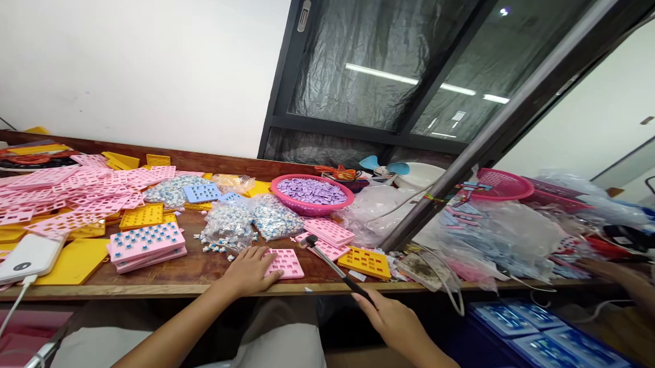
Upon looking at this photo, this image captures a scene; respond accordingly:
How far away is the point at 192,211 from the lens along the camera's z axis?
53.3 cm

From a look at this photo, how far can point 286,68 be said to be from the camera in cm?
75.8

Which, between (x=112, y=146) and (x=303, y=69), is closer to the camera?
(x=112, y=146)

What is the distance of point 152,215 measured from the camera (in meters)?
0.431

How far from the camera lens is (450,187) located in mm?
576

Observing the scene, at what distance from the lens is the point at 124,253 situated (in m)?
0.263

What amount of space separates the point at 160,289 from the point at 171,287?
22 mm

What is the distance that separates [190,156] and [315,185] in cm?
63.5

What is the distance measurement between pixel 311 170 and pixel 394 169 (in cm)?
40.7

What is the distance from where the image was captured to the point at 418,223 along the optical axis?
2.083 feet

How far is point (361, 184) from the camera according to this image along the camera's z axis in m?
0.975

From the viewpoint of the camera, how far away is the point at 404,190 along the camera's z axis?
1099mm

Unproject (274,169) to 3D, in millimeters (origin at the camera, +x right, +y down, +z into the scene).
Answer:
(-277, -105, 938)

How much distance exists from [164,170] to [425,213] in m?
0.987

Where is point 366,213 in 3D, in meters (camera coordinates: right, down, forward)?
(0.121, 0.132, 0.678)

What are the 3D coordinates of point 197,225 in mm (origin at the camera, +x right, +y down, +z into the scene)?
(-408, 179, 484)

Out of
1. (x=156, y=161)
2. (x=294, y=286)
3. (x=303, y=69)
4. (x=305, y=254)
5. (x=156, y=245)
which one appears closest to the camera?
(x=156, y=245)

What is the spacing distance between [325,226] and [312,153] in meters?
0.617

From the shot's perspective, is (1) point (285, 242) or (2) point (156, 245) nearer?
(2) point (156, 245)

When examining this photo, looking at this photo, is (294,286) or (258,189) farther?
(258,189)

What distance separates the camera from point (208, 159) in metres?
0.752

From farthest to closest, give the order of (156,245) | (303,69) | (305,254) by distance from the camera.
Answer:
(303,69) → (305,254) → (156,245)

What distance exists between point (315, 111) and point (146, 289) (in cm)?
110.9
